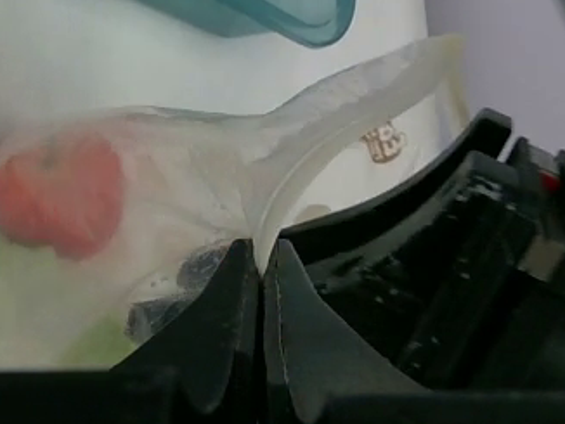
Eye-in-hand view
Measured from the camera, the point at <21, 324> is 307 mm away.
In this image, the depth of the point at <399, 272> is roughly 167 mm.
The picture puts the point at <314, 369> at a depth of 82 mm.
